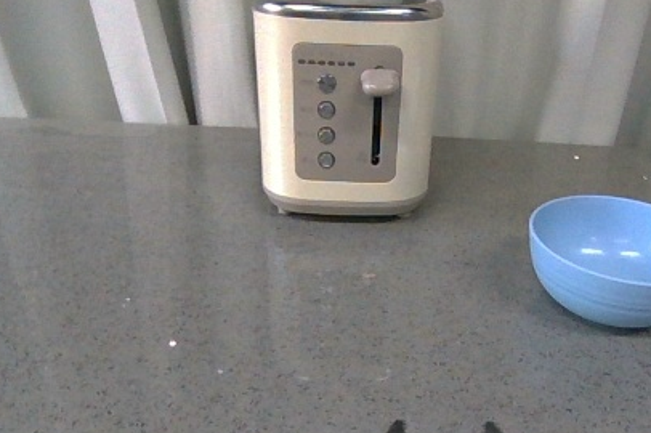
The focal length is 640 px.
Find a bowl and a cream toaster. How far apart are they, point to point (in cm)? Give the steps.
Bowl: pixel (627, 263), depth ≈ 50.1 cm
Cream toaster: pixel (347, 39), depth ≈ 48.1 cm
Offset across the image ≈ 27.6 cm
Depth offset = 50.1 − 48.1 = 2.0 cm
Total distance = √(offset across the image² + depth offset²) = √(27.6² + 2.0²) = 27.7 cm
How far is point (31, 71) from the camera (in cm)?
77.3
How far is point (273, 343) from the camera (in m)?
0.42
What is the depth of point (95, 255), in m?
0.51
